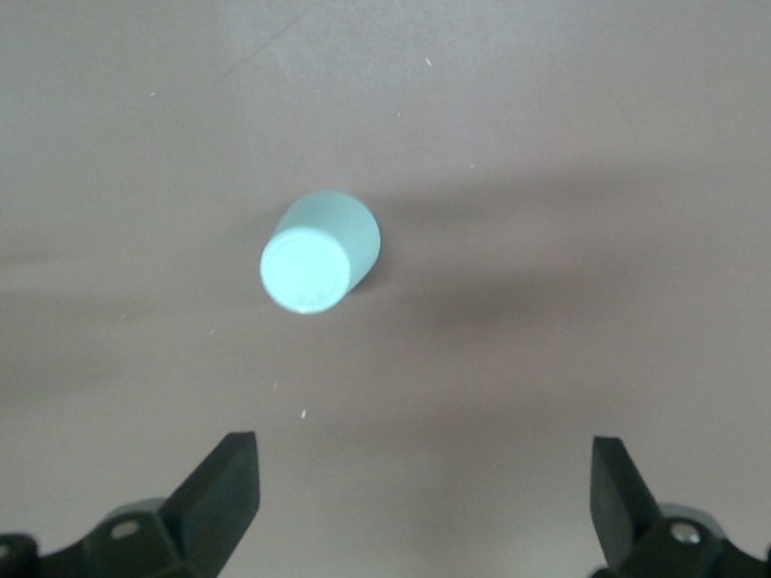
Q1. pointing at the light blue cup: required horizontal and vertical move
A rough figure will do. Write numbers in words.
A1. Left: eight centimetres / up: three centimetres

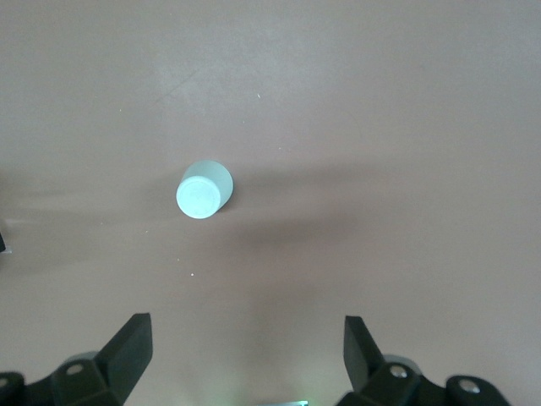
Q2. pointing at the light blue cup: required horizontal and vertical move
A rough figure will do. Write numbers in words.
A2. Left: seven centimetres / up: five centimetres

